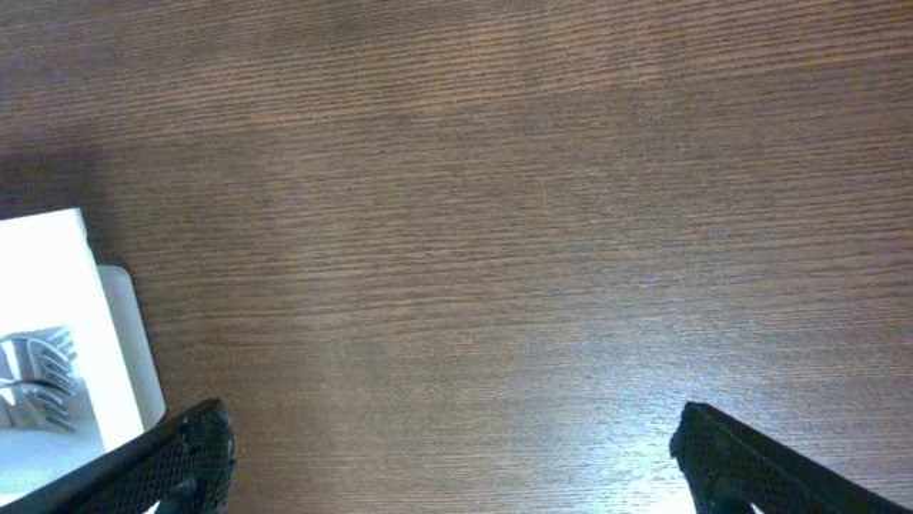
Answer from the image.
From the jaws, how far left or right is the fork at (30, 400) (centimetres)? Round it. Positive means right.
-21
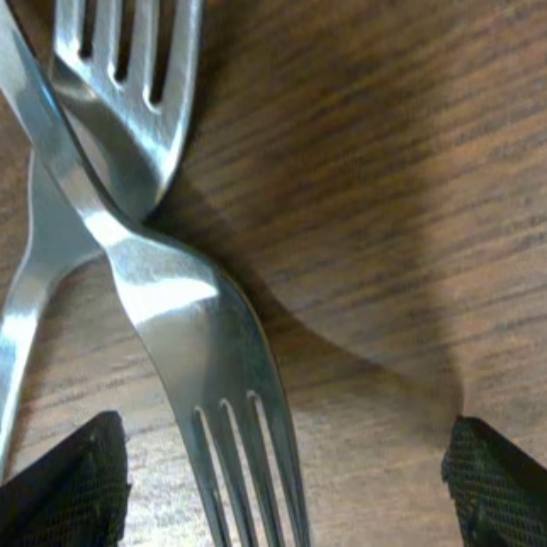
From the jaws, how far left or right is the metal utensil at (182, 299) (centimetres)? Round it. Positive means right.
-2
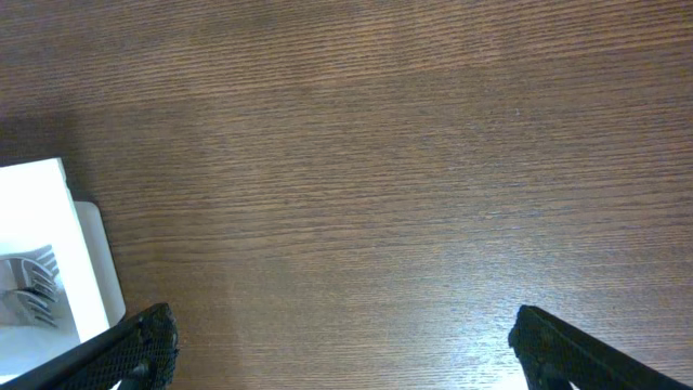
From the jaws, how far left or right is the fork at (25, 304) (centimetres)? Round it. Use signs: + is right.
-21
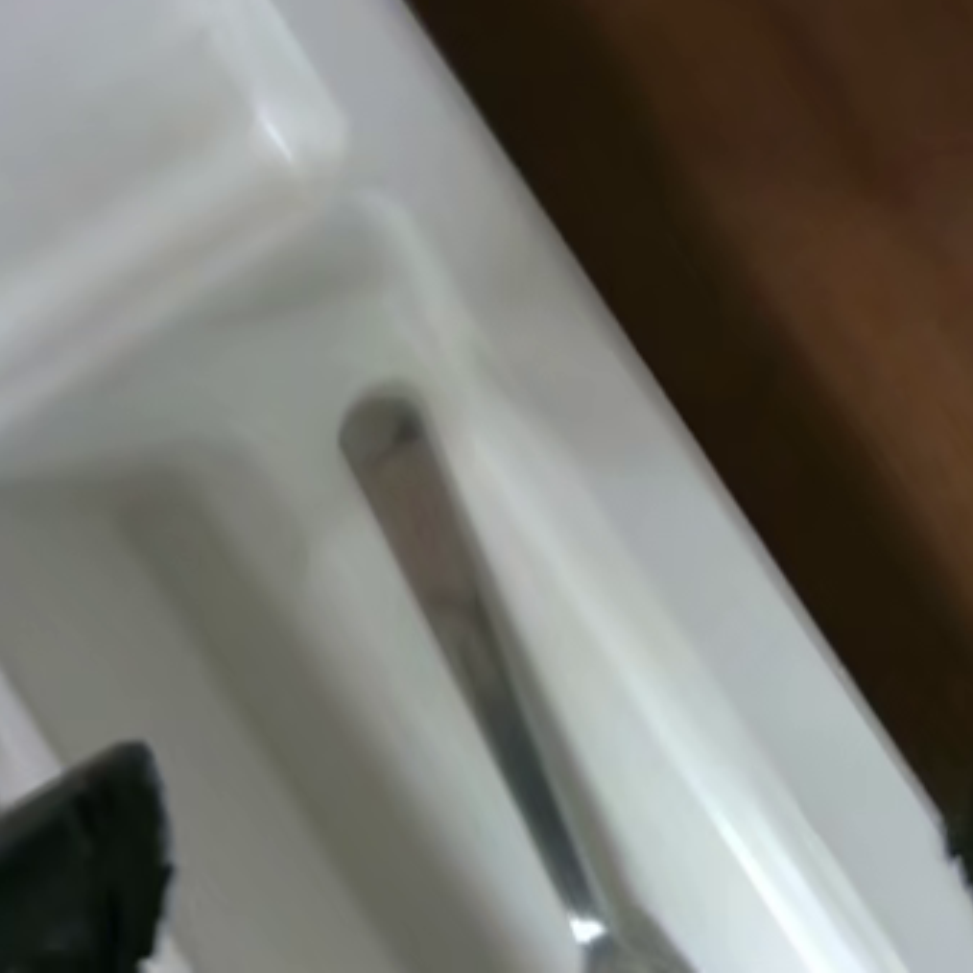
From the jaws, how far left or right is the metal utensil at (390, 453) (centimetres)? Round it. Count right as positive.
-4
